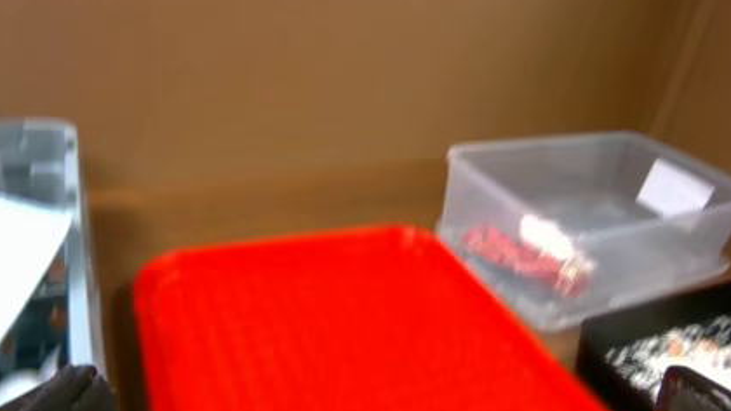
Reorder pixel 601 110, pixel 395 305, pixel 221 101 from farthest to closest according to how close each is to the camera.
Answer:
pixel 601 110 → pixel 221 101 → pixel 395 305

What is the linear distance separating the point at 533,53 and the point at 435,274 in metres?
0.414

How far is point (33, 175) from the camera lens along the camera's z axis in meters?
0.512

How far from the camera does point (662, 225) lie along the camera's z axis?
50.2 cm

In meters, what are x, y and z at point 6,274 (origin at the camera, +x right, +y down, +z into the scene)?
(-0.189, 0.036, 0.303)

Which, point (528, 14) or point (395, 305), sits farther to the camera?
point (528, 14)

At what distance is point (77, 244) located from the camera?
14.26 inches

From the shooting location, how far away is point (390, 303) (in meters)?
0.508

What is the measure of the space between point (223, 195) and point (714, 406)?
602 mm

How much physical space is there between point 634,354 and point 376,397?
241 millimetres

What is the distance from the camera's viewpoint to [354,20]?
2.138 feet

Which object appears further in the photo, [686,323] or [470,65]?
[470,65]

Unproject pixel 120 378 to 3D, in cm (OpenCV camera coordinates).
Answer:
(-17.0, 12.0, 40.0)

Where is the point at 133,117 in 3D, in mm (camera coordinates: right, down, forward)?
(-242, -92, 594)

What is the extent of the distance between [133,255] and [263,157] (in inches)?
8.42

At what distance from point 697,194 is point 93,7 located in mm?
682

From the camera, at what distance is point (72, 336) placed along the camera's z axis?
0.967 ft

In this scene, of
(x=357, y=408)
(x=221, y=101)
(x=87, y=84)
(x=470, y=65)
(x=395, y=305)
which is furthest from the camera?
(x=470, y=65)

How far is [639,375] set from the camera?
1.527ft

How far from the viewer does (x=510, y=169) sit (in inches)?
24.84

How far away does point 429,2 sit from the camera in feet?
2.248

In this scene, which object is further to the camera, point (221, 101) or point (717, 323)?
point (221, 101)

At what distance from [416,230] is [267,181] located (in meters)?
0.199
